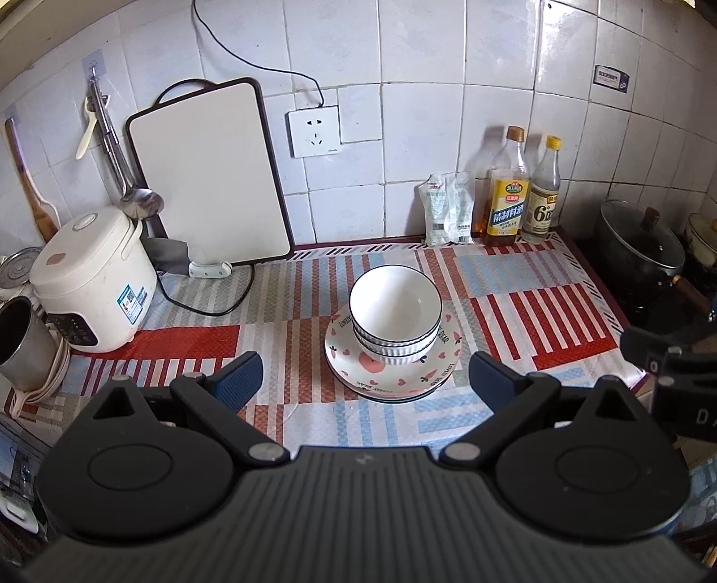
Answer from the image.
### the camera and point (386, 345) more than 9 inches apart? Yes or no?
Yes

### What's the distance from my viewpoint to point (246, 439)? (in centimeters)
6.7 centimeters

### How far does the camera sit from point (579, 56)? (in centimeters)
44.7 centimeters

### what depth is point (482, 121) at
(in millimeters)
556 millimeters

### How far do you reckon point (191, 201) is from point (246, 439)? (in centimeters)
61.9 centimeters

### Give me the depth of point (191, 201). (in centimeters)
57.0 centimeters

